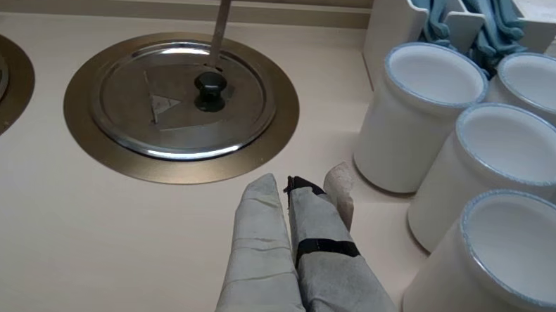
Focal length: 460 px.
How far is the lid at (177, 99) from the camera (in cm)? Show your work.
True size ≈ 23.1 cm
Opposite edges: (91, 99), (272, 99)
Size in the image = 272 - 91 = 181 px
Distance from the camera = focal length · true size / size in the image = 460 · 23.1 / 181 = 58.7 cm
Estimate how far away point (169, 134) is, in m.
0.544
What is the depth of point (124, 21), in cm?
69.4
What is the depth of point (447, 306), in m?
0.356
